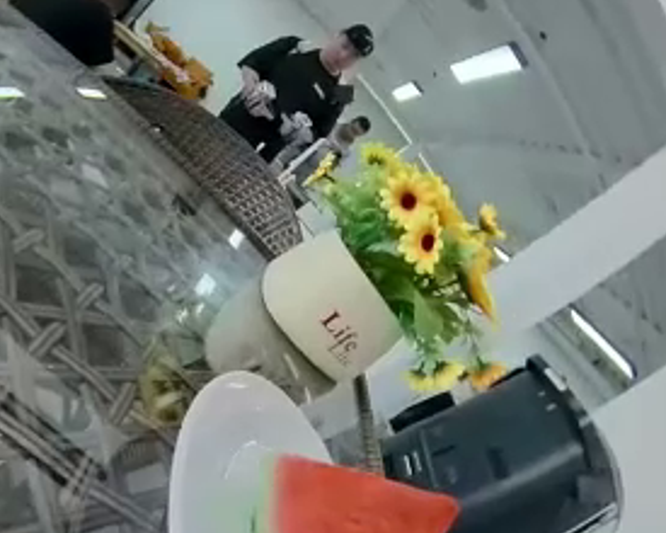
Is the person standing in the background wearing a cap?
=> yes
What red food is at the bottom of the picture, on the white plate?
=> a slice of watermelon
camera to the smooth white mug at (335, 316) distance pls
=> about 0.277 m
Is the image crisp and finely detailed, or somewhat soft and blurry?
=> somewhat soft and blurry
What's the depth to the point at (323, 408)?
=> about 0.273 m
Is the distance from the camera to the point at (151, 369) greater than the distance to the point at (328, 272)? Answer yes or no.
=> no
